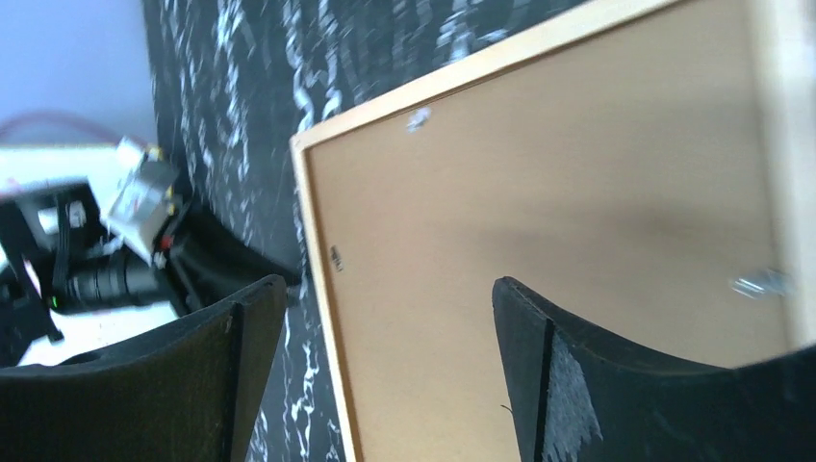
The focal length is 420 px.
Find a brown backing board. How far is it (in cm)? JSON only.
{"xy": [573, 182], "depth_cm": 22.7}
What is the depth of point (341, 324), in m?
0.39
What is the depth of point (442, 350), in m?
0.31
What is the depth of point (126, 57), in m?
0.64
